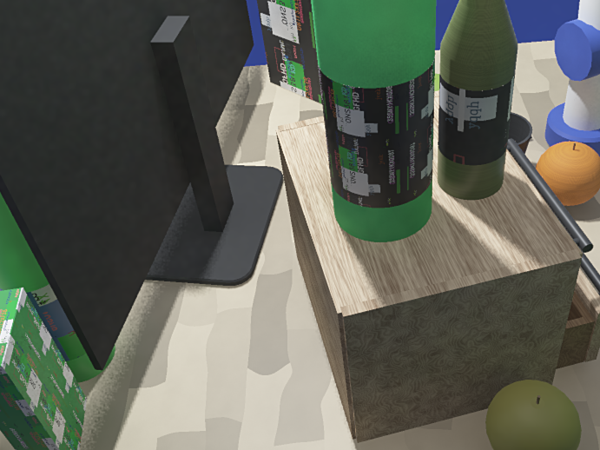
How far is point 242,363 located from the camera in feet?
2.53

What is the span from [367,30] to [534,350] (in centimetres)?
34.3

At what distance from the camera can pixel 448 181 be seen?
2.086 feet

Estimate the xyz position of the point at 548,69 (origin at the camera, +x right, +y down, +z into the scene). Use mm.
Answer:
(390, -243, 1116)

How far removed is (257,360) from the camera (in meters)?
0.77

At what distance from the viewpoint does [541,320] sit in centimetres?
61.8

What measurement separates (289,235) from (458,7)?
0.43m

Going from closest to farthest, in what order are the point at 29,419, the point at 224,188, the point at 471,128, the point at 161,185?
the point at 471,128 → the point at 29,419 → the point at 161,185 → the point at 224,188

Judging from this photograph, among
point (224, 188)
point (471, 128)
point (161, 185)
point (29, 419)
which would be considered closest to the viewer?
point (471, 128)

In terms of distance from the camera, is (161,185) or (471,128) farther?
(161,185)

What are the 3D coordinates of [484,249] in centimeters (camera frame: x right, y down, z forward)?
(15.4, 2.1, 59.1)

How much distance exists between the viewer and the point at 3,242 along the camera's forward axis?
64.4 centimetres

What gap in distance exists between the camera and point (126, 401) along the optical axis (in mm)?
754

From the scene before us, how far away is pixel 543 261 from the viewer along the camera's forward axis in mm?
574

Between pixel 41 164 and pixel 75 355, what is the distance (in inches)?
10.52

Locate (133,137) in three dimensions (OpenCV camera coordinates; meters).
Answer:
(-0.166, -0.087, 0.712)

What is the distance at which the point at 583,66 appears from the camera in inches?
33.97

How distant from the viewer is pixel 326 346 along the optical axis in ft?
2.46

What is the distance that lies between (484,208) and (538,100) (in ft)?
1.66

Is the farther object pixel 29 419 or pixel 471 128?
pixel 29 419

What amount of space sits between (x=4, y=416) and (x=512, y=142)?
56.6 centimetres

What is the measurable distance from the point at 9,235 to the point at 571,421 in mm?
522
